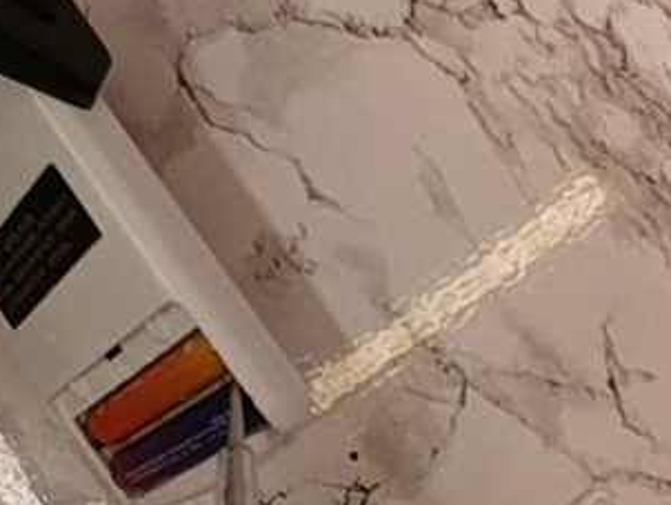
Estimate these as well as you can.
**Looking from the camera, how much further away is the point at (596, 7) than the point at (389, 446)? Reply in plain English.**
It's 2.9 centimetres deeper.

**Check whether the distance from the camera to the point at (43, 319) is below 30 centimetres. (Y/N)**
Y.

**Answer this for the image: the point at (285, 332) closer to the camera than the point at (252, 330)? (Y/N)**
N.

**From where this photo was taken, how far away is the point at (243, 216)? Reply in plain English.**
18.2 centimetres or so.

